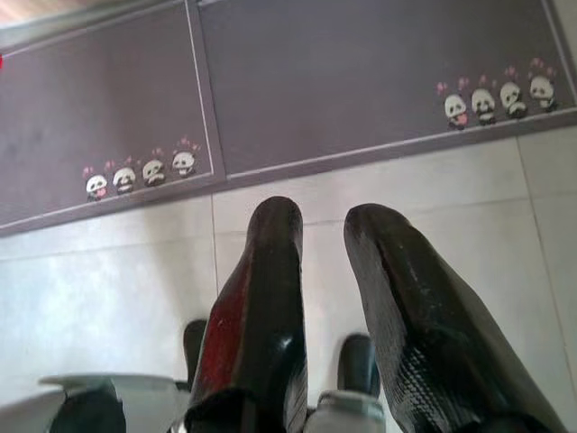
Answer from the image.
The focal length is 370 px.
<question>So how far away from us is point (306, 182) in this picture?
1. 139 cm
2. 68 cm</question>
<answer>2. 68 cm</answer>
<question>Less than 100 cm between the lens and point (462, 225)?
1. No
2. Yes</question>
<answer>2. Yes</answer>
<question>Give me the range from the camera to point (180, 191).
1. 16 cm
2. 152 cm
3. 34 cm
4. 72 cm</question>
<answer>4. 72 cm</answer>
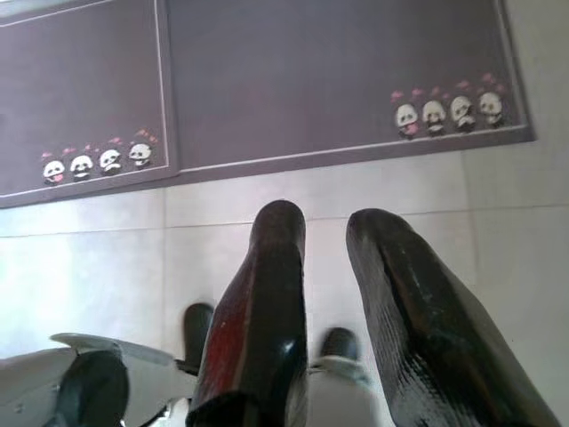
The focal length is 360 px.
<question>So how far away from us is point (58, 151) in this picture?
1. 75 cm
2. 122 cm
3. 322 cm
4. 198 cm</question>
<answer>1. 75 cm</answer>
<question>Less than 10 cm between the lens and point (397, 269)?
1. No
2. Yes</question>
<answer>2. Yes</answer>
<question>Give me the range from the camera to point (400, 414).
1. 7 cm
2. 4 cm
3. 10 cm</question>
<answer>1. 7 cm</answer>
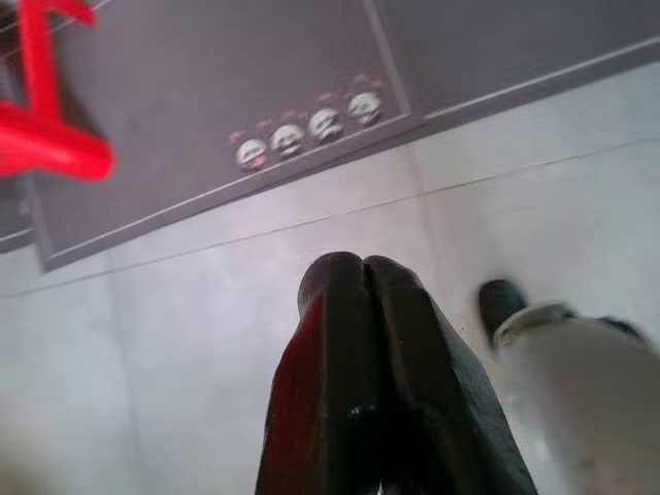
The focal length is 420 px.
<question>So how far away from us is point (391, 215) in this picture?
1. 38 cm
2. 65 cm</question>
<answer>2. 65 cm</answer>
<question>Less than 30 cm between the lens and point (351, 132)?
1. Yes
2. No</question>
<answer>2. No</answer>
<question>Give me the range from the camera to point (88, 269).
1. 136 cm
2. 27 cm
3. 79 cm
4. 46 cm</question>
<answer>3. 79 cm</answer>
